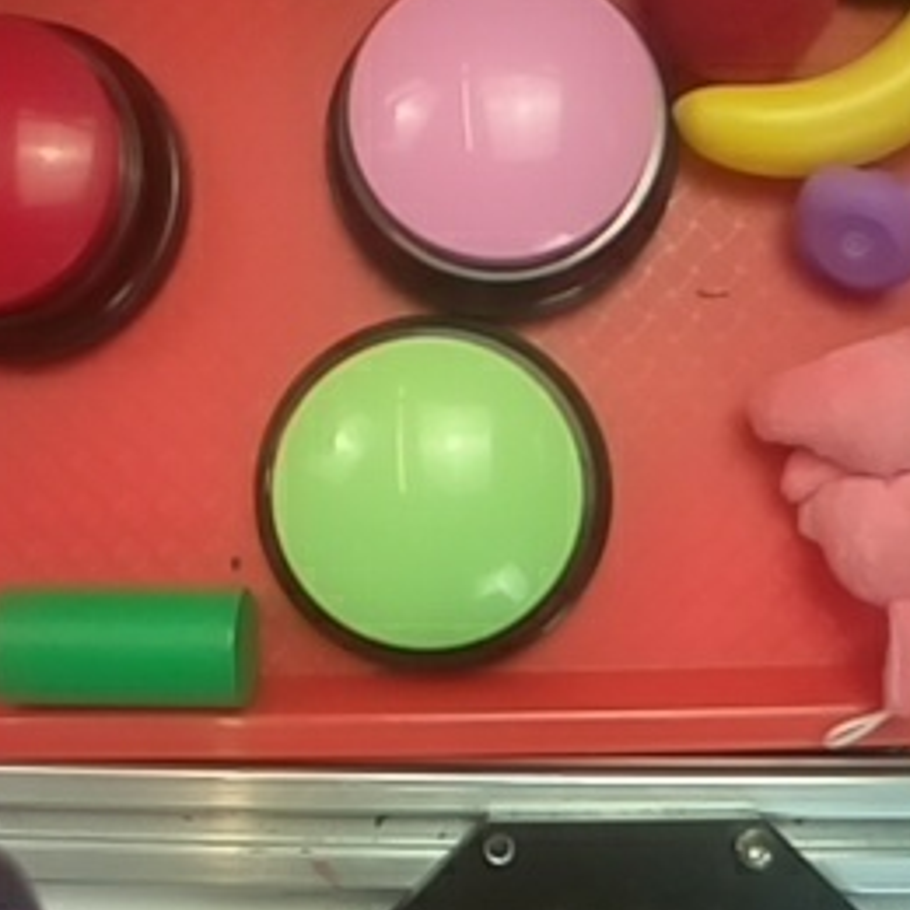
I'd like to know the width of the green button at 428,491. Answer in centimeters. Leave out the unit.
8.1
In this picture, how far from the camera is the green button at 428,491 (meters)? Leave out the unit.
0.259
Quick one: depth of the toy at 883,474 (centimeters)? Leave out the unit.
26.2
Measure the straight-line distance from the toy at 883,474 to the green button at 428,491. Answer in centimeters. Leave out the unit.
10.3
